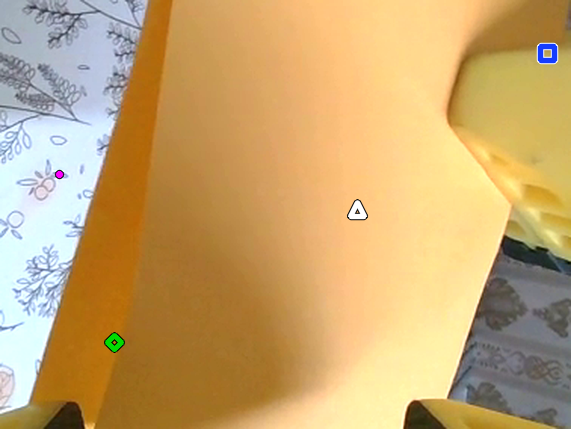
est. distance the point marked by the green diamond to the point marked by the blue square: 0.096 m
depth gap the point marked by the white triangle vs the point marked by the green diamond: 0.023 m
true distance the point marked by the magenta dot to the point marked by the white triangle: 0.127 m
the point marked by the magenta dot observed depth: 0.198 m
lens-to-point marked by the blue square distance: 0.117 m
